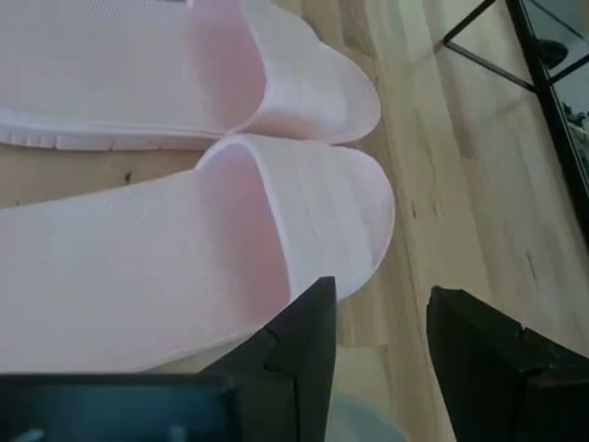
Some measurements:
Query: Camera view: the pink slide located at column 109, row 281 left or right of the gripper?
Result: left
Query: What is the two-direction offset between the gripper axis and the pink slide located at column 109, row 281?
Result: left 4.3 in and down 1.0 in
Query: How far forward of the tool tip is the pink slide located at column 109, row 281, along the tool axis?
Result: ~2.1 in
